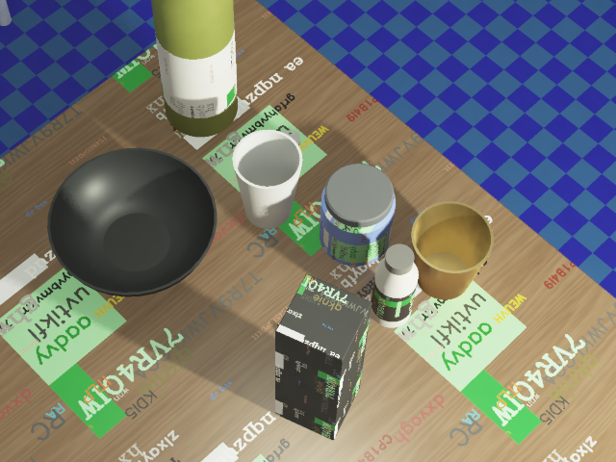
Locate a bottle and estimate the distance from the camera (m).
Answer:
(395, 287), 1.389 m

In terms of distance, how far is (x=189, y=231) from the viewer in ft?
4.953

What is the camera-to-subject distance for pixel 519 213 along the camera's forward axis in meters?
2.479

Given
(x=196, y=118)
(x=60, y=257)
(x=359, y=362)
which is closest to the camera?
(x=359, y=362)

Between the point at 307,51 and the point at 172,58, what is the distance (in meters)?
0.245

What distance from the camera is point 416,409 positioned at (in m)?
1.424

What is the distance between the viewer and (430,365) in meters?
1.449

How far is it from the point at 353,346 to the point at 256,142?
0.319 m

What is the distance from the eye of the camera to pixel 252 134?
4.793ft

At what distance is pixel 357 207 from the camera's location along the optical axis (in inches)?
56.12

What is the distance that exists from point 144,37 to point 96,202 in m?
1.194

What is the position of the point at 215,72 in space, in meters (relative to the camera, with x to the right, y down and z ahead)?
(-0.104, -0.177, 1.483)

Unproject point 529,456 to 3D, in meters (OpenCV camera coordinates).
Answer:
(0.234, 0.238, 1.401)

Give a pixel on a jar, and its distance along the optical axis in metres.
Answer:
[356, 215], 1.421 metres

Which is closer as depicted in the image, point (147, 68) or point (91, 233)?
point (91, 233)

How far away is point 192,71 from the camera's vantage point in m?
1.471

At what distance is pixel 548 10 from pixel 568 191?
16.94 inches

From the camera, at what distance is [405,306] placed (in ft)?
4.693
